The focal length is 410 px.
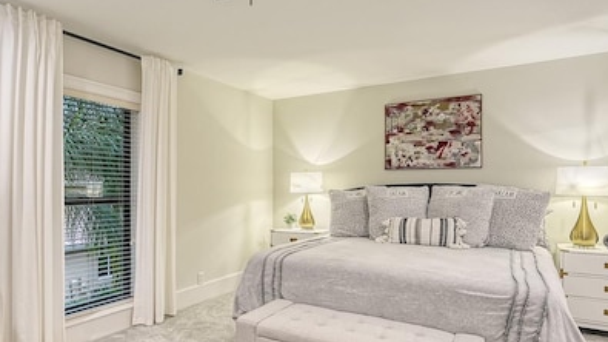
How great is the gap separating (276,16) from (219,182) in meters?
2.22

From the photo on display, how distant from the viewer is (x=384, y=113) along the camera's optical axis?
16.5ft

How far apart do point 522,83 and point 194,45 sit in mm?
3249

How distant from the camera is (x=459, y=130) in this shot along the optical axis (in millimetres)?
4644

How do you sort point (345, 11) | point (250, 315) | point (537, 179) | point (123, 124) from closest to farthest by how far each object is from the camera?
point (250, 315)
point (345, 11)
point (123, 124)
point (537, 179)

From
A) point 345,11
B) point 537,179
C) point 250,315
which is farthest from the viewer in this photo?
point 537,179

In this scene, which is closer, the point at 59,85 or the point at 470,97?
the point at 59,85

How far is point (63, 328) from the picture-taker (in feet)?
9.39

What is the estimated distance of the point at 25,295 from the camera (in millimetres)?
2550

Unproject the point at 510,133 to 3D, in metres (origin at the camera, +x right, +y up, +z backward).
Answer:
(2.06, 0.37, -4.46)

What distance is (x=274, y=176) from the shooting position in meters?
5.71

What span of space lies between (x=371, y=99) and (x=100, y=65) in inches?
121

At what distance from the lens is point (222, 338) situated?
10.6 feet

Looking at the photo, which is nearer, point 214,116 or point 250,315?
point 250,315

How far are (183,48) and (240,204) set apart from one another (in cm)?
209

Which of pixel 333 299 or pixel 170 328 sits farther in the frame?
pixel 170 328

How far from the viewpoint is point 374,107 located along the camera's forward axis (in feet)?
16.7

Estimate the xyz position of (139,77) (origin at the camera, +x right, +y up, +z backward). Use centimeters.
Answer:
(-156, 87, -373)

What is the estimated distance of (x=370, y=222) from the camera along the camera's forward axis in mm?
4197

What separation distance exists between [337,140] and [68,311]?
3575mm

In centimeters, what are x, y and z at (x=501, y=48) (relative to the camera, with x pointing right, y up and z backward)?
(172, 107, -394)

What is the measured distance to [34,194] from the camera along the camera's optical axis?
8.78ft

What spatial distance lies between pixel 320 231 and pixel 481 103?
2.20 meters
